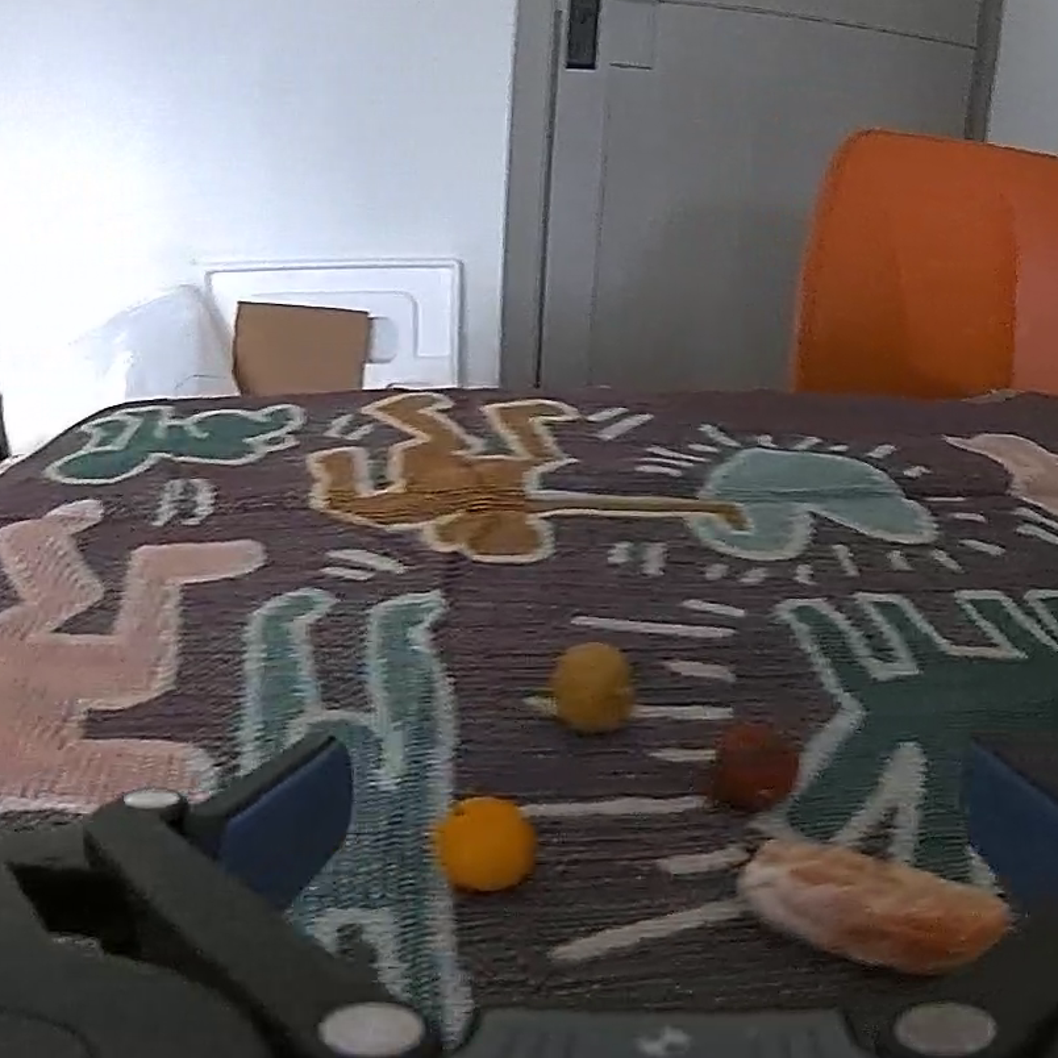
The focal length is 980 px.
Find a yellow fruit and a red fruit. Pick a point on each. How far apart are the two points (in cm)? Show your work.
Yellow fruit: at (591, 687), depth ≈ 28.7 cm
Red fruit: at (755, 766), depth ≈ 26.6 cm
Gap in the image plane ≈ 5.1 cm
Depth gap = 28.7 − 26.6 = 2.1 cm
Total distance = √(gap in the image plane² + depth gap²) = √(5.1² + 2.1²) = 5.5 cm
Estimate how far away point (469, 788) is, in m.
0.266
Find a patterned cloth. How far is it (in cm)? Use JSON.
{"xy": [148, 608], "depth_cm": 32.7}
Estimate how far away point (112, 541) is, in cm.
36.5
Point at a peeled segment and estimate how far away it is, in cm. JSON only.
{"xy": [871, 907], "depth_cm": 21.7}
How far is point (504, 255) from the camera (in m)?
1.671
